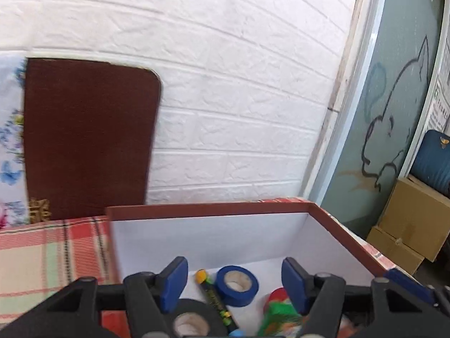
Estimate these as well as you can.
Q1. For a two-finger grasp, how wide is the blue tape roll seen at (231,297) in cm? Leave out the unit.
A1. 5.0

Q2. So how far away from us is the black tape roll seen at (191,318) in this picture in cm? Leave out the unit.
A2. 24.3

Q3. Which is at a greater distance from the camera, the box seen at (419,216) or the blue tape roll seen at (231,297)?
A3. box

